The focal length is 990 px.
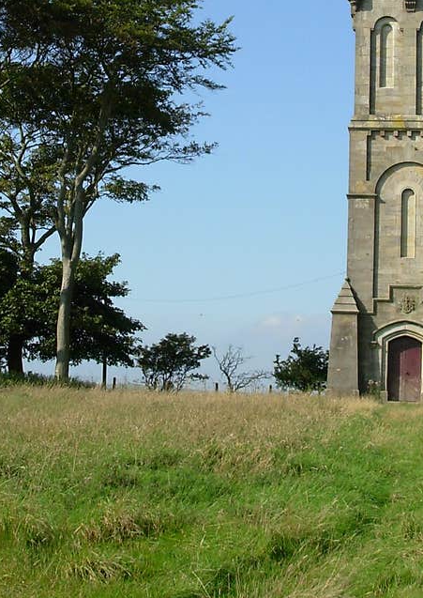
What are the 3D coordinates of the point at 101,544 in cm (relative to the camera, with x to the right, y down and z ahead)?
(-104, 230, 971)

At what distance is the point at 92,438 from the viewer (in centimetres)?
1485

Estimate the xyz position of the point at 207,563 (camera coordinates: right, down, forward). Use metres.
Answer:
(-0.04, 2.35, 9.20)

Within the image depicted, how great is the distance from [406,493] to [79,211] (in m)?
25.6

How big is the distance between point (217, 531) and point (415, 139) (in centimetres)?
3115

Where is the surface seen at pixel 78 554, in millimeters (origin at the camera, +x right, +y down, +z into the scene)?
(-1207, 2291, 9272)

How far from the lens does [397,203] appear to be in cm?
3899

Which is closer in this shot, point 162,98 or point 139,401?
point 139,401

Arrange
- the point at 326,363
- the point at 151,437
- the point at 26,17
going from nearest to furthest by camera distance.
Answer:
the point at 151,437
the point at 26,17
the point at 326,363

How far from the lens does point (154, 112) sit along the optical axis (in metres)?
36.8

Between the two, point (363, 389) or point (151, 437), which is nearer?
point (151, 437)

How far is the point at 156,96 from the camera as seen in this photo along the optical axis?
36681 mm

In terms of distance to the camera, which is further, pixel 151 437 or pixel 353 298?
pixel 353 298

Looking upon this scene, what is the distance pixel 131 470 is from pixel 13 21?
23.5 meters

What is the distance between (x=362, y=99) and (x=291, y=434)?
2582cm

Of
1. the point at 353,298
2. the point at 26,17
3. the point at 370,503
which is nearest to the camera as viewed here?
the point at 370,503

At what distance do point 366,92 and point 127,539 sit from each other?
32382 millimetres

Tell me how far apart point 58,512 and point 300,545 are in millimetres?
2530

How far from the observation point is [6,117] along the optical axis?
3875cm

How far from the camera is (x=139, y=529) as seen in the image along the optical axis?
10.1 meters

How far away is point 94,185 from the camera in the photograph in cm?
3779

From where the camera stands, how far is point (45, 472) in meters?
12.0

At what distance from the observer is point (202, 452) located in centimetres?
1380
